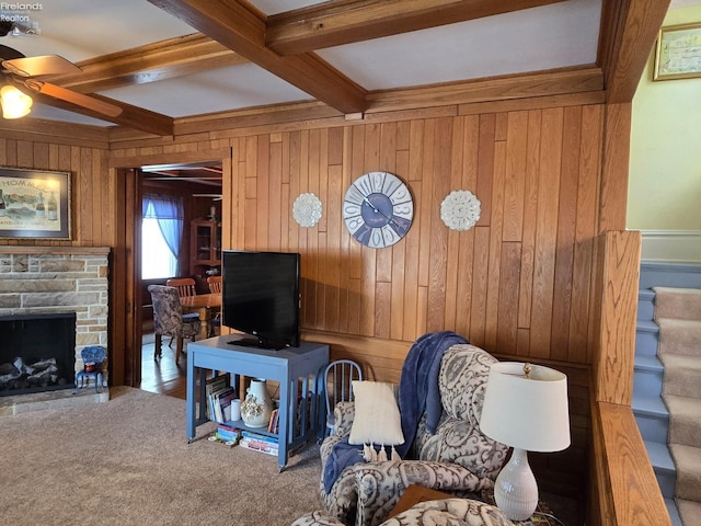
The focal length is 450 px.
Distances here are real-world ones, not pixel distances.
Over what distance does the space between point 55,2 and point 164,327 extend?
4.09 m

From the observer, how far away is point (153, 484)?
2.69 m

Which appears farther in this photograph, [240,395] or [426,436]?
[240,395]

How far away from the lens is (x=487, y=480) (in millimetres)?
1879

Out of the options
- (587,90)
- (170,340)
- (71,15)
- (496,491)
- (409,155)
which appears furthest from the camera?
(170,340)

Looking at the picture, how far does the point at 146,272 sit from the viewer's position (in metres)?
7.45

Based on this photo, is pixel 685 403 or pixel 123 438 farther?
pixel 123 438

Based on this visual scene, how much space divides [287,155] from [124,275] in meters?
2.28

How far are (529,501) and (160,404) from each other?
3.43m

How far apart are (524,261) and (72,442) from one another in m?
3.37

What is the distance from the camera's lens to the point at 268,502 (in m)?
2.55

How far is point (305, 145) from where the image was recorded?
3.42m

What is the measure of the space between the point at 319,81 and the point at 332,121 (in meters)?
0.70

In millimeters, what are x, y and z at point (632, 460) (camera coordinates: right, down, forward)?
(929, 651, 1477)

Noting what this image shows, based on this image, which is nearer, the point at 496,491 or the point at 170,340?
the point at 496,491

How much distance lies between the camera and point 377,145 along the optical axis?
315cm

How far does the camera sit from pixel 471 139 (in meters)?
2.86

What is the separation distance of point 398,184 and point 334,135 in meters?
0.65

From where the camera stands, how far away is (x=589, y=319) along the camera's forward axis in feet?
8.45

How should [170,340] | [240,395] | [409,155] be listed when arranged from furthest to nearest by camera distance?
1. [170,340]
2. [240,395]
3. [409,155]

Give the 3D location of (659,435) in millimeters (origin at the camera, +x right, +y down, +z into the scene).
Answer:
(1609, 897, 2332)

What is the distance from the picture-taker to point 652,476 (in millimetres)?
1382

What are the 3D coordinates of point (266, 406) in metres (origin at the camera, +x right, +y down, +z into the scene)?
(-0.60, 1.03, 3.22)
